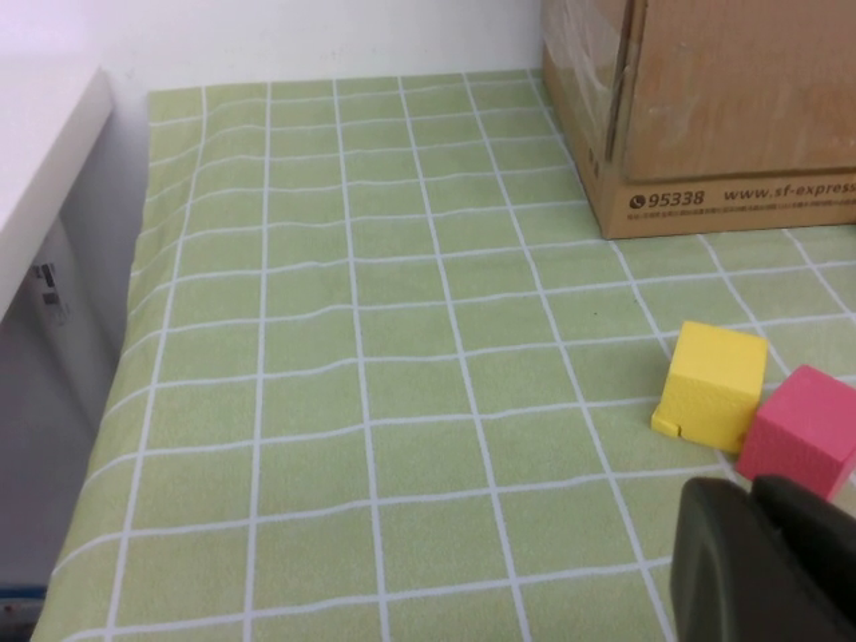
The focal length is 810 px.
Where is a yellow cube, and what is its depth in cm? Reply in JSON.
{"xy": [712, 383], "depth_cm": 33.7}
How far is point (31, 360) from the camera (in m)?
0.800
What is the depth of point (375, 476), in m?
0.348
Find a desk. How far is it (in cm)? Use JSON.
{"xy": [336, 403], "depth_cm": 38.1}
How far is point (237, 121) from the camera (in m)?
0.598
